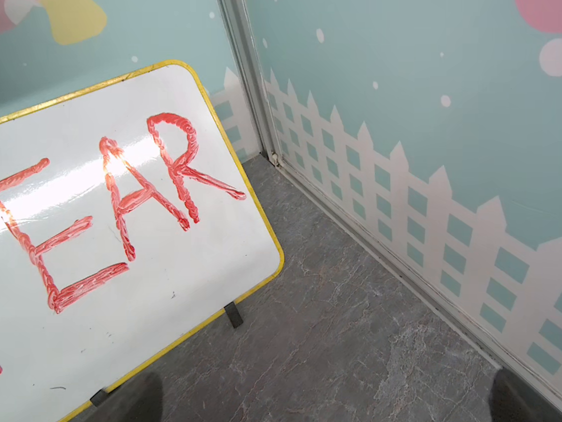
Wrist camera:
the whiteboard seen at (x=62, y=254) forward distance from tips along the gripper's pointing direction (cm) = 22.9
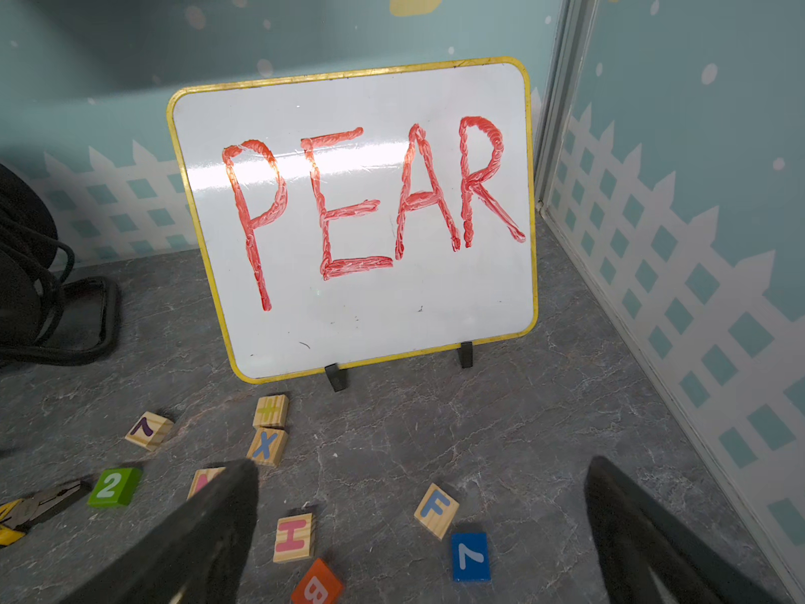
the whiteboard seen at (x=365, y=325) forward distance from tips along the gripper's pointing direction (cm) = 26.4
